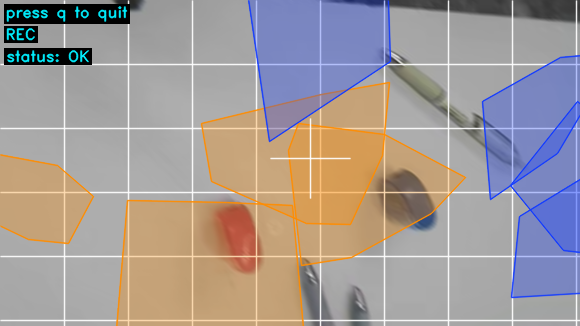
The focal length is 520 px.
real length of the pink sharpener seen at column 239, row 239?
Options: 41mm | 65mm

41mm

